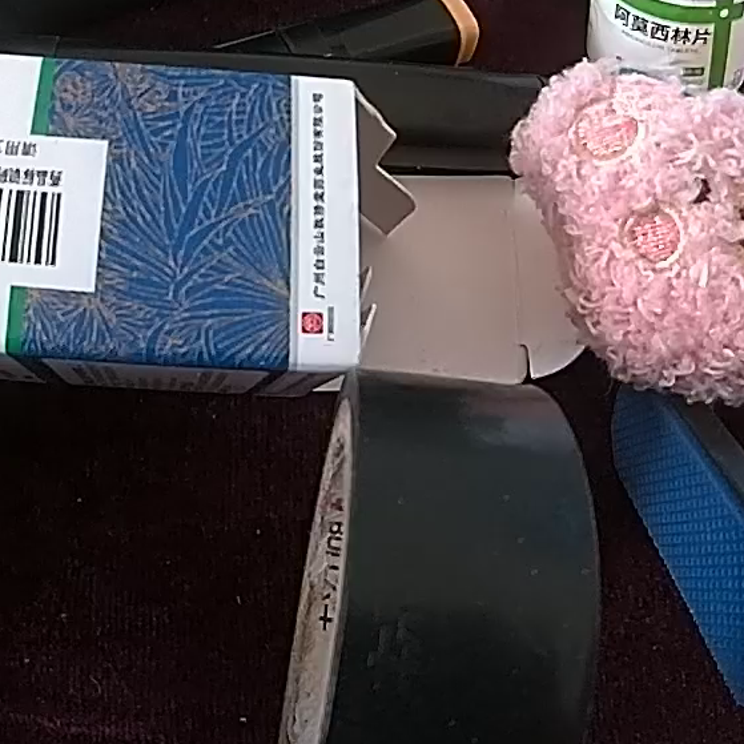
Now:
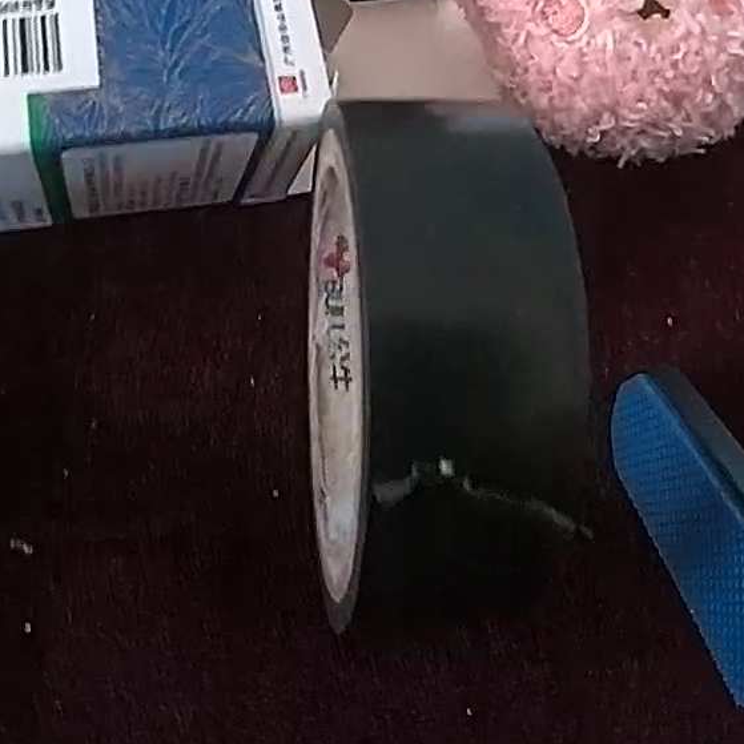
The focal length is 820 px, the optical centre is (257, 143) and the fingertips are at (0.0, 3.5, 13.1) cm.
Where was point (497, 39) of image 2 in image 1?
[574, 254]
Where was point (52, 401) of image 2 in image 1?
[24, 570]
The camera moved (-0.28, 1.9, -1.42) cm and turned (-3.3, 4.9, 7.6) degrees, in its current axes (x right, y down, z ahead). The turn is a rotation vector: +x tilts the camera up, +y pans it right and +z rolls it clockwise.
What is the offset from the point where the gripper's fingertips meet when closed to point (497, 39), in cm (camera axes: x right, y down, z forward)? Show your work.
Match in image 1: (574, 254)
Lens distortion: noticeable, but triangulation still works here
With the camera's turn undone = (574, 254) rotated by (3.3, -4.9, -7.6) degrees = (503, 167)
Shift in y = 167 − 39 = 128 px
Pixels from centre = 167 − 143 = 24 px
Depth = (focal length × move down − pixels from centre × move ahead) ÷ shift = (820 × 1.9 − 24 × (-1.42)) ÷ 128 = (1558 − (-34.08)) ÷ 128 = 1592.08 ÷ 128 = 12.4 cm
Right of the camera ≈ 3.8 cm
Down from the camera ≈ -1.6 cm
Offset = (right, down, depth) − fingertips = (3.8, -1.6, 12.4) − (0.0, 3.5, 13.1) = (3.8, -5.1, -0.7) cm
Would the fingertips close on that exact spot? no
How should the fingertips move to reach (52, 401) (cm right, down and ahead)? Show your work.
Match in image 1: (24, 570)
Lens distortion: too large to triangulate
Depth ≈ 11.1 cm
Right of the camera ≈ -2.9 cm
Down from the camera ≈ 3.7 cm
Offset = (right, down, depth) − fingertips = (-2.9, 3.7, 11.1) − (0.0, 3.5, 13.1) = (-2.9, 0.2, -2.0) cm
Would the fingertips close on that exact spot? maybe
